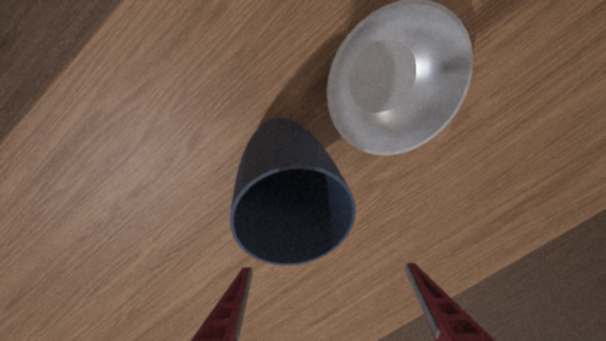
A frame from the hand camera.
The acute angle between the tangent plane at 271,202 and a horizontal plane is 84 degrees.
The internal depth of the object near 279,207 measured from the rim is 112 mm.
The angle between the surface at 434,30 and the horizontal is 57 degrees.
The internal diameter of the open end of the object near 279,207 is 74 mm.
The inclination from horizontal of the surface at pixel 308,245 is 90 degrees.
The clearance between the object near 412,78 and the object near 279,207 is 18 mm.
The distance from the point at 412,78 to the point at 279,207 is 168 mm.
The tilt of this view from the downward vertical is 31 degrees.
